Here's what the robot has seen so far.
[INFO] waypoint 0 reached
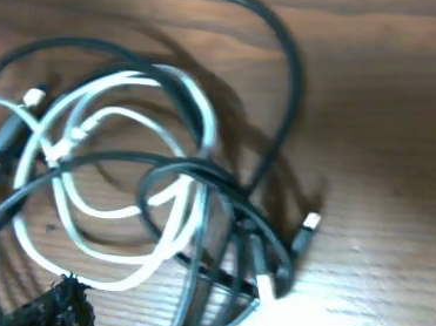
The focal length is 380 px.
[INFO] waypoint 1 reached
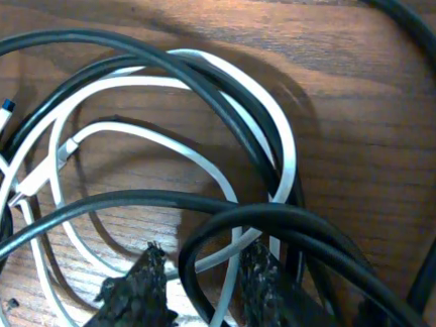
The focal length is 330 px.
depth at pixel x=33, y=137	0.12 m
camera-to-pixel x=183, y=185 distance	0.11 m
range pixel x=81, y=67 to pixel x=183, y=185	0.06 m
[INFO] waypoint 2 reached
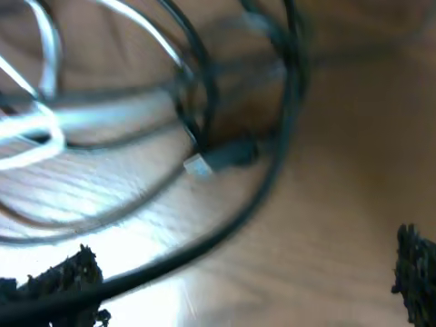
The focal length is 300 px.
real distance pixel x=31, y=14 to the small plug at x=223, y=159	0.13 m
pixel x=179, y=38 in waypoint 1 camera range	0.11 m
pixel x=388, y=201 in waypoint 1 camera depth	0.10 m
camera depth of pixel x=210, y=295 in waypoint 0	0.18 m
